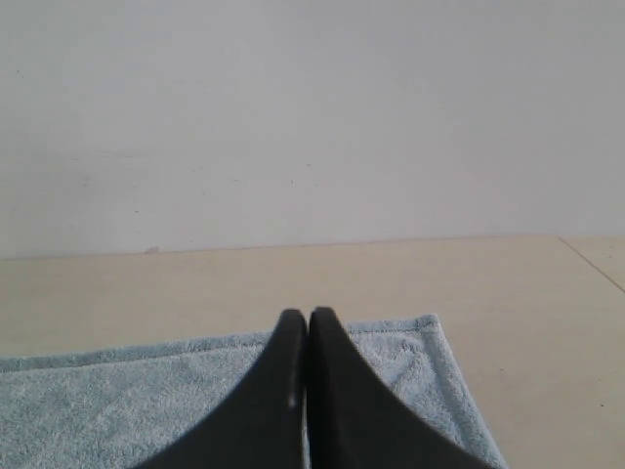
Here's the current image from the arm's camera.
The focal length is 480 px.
Tell me which of the towel located at (118, 401) and the spot at pixel (425, 277) is more distant from the lens.

The spot at pixel (425, 277)

how far away is the towel located at (118, 401) from the spot at pixel (172, 36)

43 cm

camera to the spot at pixel (288, 144) distance pls

67 cm

